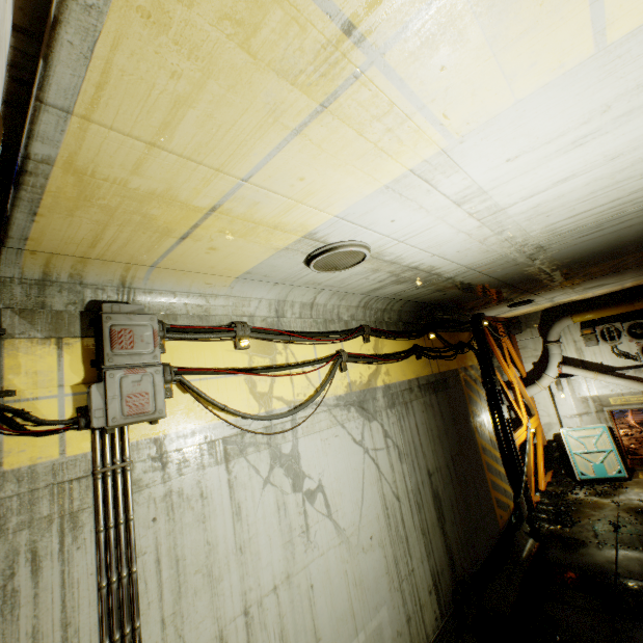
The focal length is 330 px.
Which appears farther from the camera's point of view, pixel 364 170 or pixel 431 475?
pixel 431 475

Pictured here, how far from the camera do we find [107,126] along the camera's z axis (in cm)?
180

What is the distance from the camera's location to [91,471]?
3087mm

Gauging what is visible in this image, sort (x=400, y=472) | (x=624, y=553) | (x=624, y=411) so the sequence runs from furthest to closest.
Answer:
(x=624, y=411), (x=624, y=553), (x=400, y=472)

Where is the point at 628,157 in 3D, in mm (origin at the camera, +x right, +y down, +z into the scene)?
(2926, -1565, 3164)

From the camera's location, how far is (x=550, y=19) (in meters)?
1.66

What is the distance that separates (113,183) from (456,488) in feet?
29.1

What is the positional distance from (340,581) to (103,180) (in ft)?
18.4

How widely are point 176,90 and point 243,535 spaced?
4.37m

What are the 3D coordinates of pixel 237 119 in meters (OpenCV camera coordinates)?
(-0.49, -1.17, 1.92)

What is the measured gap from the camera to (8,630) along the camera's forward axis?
98.4 inches

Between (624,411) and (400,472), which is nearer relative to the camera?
(400,472)

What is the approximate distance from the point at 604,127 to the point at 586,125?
0.67ft

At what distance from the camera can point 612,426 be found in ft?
45.8

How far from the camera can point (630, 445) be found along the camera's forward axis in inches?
635

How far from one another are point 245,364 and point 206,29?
12.2 ft

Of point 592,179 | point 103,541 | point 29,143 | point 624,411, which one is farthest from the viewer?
point 624,411

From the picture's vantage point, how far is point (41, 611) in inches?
104

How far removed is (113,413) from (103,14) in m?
3.02

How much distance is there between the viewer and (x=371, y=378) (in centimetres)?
665

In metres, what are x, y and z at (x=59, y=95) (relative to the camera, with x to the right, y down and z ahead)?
(-1.26, -1.09, 1.58)

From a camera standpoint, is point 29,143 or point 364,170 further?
point 364,170

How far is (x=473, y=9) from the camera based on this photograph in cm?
155
